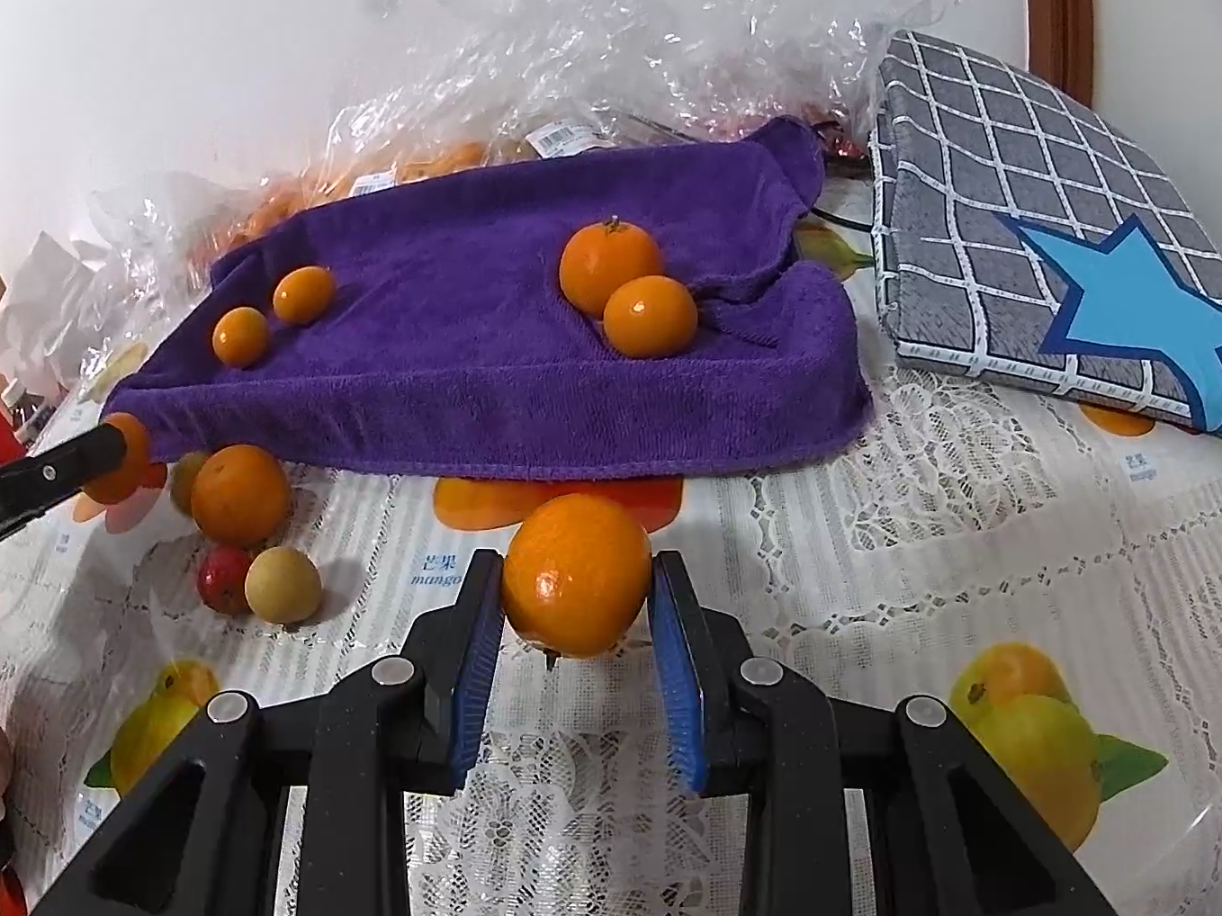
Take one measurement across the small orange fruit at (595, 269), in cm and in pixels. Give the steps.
Real span ≈ 4.1 cm
Edges: (563, 294), (645, 231)
Apparent span = √((645 − 563)² + (294 − 231)²) = 103 px
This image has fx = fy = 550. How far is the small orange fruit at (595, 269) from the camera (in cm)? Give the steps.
Distance = focal length × real span ÷ apparent span = 550 × 4.1 ÷ 103 = 21.9 cm
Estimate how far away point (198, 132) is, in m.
0.443
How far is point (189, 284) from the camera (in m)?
0.366
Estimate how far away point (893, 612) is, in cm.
12.0
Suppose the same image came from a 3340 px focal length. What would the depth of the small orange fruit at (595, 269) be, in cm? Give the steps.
Distance = focal length × real span ÷ apparent span = 3340 × 4.1 ÷ 103 = 133.0 cm
